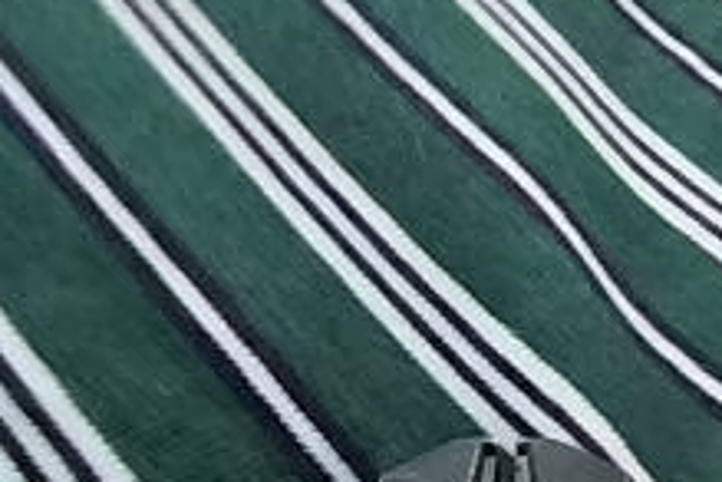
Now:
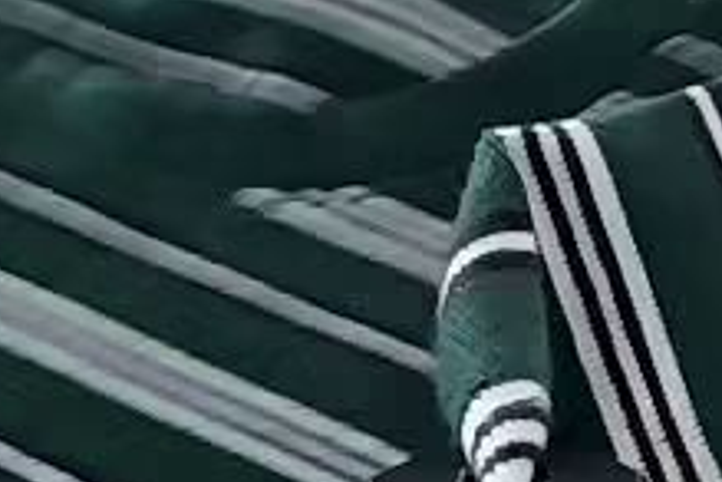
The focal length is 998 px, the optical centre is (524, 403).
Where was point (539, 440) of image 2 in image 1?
moved
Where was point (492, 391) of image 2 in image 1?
moved
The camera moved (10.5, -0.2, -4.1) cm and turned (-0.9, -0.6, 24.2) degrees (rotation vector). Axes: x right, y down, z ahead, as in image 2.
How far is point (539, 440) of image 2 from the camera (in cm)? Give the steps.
Same point in image 1: it moved, so can't triangulate
Depth by eye ≈ 9.4 cm
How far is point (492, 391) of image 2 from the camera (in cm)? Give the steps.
Same point in image 1: it moved, so can't triangulate
Depth by eye ≈ 9.8 cm
